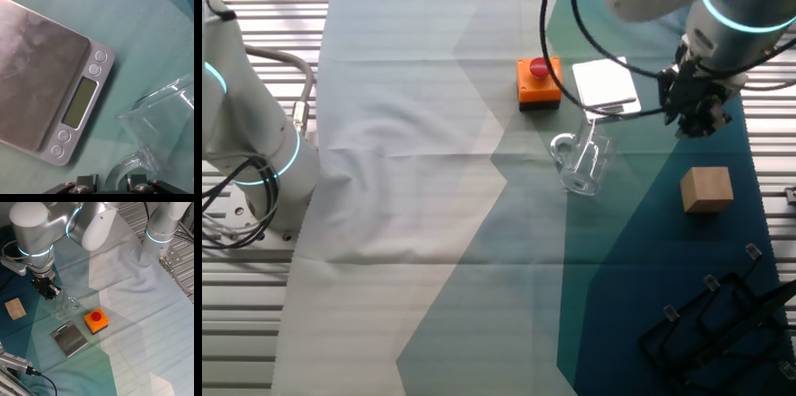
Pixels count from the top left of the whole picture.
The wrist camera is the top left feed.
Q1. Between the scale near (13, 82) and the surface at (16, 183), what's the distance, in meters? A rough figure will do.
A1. That's roughly 0.08 m.

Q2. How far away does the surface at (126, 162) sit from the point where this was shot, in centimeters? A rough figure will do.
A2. I'd estimate 27 cm.

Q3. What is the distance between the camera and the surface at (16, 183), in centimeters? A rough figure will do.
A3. The camera is 26 cm from the surface at (16, 183).

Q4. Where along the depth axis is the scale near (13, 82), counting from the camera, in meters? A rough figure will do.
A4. Estimated at 0.25 m.

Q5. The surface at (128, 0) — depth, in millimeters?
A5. Close to 289 mm.

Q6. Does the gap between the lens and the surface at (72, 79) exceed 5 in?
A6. yes

